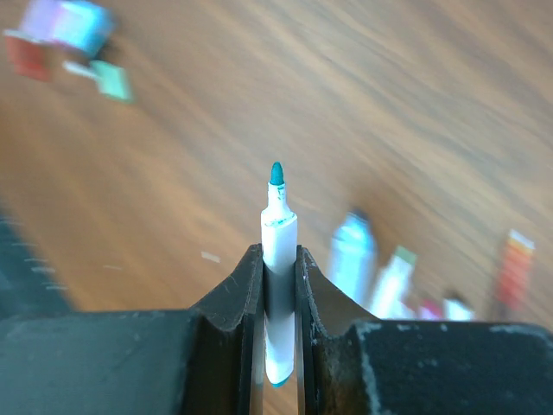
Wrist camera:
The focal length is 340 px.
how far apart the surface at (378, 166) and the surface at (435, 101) About 0.055 m
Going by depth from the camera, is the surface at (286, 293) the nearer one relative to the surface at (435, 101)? Yes
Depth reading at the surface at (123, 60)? About 0.293 m
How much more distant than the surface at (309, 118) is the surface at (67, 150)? About 0.076 m
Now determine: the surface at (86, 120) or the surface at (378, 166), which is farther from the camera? The surface at (86, 120)
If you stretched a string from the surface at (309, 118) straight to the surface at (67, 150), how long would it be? About 0.239 m
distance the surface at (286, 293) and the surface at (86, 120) About 0.289 m
